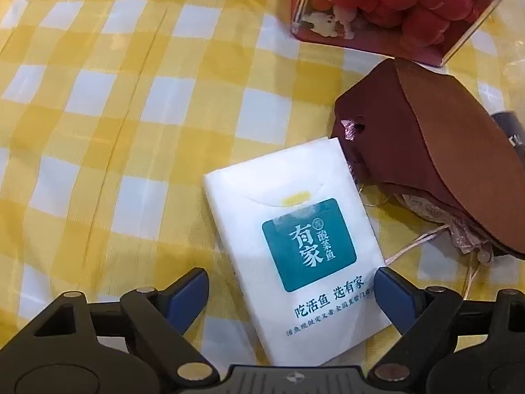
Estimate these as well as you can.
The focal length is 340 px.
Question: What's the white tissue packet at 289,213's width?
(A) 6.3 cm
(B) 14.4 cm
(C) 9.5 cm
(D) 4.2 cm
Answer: A

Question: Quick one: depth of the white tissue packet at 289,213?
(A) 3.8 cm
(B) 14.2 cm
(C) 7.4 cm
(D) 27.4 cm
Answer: B

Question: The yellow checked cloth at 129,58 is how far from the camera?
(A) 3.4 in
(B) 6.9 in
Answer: B

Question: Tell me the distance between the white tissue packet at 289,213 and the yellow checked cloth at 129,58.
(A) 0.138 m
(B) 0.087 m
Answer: A

